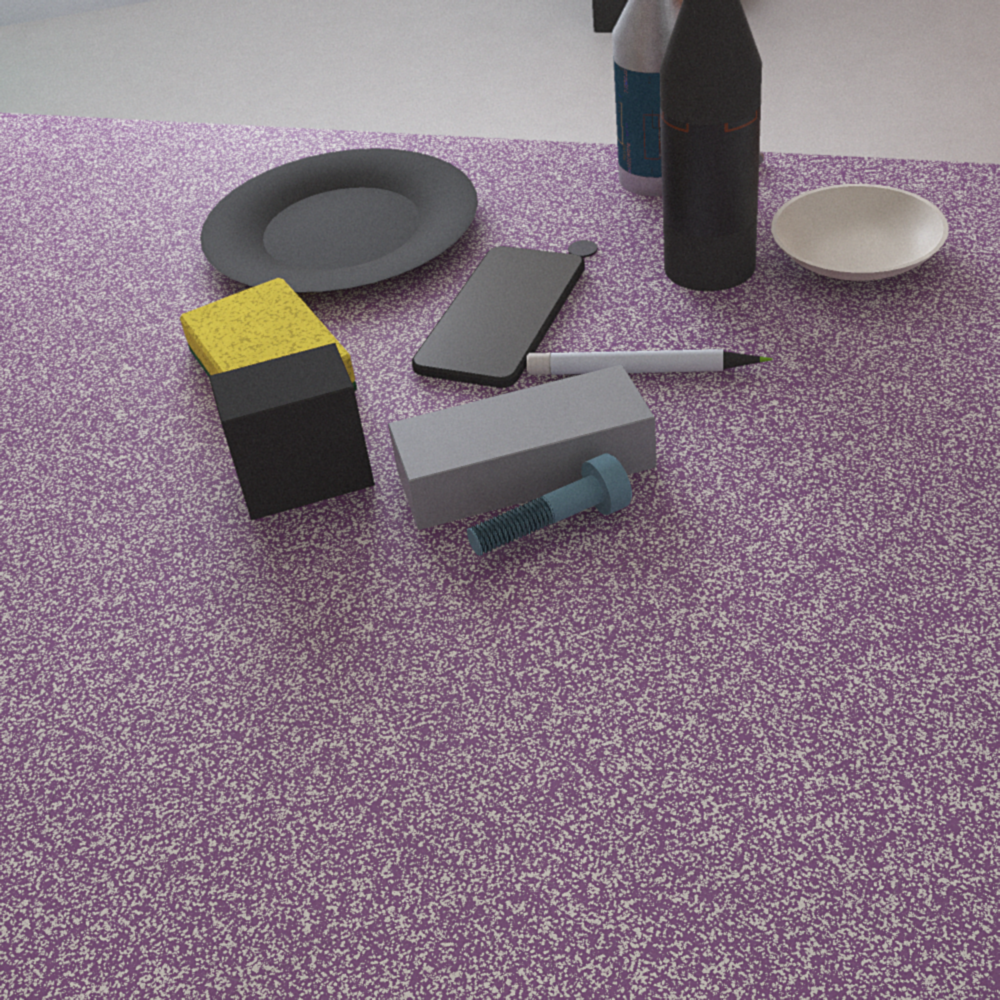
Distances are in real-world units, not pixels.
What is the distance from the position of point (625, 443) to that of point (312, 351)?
0.582 feet

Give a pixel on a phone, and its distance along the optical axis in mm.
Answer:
(499,317), 838 mm

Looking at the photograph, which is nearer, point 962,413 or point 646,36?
point 962,413

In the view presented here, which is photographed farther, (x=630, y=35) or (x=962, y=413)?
(x=630, y=35)

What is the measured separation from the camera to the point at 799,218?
2.892ft

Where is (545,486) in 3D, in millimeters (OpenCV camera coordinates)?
(25, -7, 713)

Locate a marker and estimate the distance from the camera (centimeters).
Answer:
(639, 361), 78.4 centimeters

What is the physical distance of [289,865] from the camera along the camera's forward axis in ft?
1.84

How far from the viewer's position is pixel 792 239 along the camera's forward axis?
0.87 m

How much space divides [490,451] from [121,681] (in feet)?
0.72

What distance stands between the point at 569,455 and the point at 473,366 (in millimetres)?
125

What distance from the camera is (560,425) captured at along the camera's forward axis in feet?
2.32

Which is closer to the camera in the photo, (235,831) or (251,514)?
(235,831)

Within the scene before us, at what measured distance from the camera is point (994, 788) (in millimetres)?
553

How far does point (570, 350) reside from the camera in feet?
2.68

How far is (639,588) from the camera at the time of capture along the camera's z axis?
0.66m

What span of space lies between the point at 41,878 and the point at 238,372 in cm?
27.9

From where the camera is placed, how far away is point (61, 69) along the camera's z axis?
3.61 m

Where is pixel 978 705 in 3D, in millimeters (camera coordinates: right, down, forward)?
(212, 91, 586)
